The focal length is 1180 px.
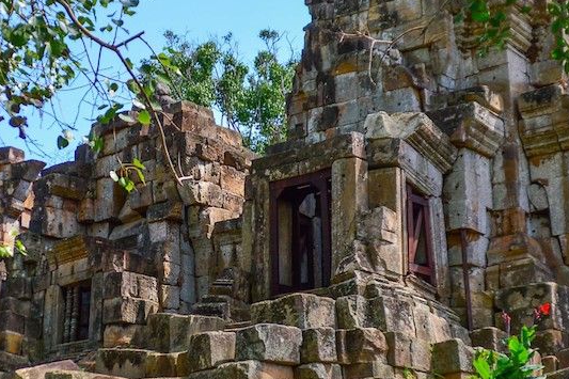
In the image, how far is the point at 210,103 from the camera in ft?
105

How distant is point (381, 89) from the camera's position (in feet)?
52.5

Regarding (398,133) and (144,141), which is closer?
(398,133)

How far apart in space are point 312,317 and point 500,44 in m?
4.61

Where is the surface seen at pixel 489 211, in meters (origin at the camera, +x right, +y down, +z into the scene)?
(2.68, 0.29, 15.68)

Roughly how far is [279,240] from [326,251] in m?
0.72

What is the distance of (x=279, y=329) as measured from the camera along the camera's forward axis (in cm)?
1142

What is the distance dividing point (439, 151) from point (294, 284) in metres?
2.50

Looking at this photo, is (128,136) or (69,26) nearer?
(69,26)

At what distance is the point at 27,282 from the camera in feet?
65.8

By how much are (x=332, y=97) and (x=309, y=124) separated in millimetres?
497

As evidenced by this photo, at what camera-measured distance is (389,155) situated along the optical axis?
14.1 m

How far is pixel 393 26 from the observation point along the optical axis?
17.0 metres

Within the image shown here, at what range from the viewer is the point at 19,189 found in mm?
22479

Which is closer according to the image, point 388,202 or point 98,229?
point 388,202

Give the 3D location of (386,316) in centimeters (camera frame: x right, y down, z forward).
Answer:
(105, 130, 1225)

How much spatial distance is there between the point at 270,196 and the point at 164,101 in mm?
6149

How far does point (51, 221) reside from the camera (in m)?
20.9

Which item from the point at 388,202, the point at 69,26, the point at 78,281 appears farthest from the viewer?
the point at 78,281

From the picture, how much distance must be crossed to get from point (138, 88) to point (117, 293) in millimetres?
9475

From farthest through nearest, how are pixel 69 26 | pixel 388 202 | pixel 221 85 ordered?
1. pixel 221 85
2. pixel 388 202
3. pixel 69 26

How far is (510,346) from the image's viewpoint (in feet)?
30.9

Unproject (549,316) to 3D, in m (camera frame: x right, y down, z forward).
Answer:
(3.00, 1.44, 13.61)
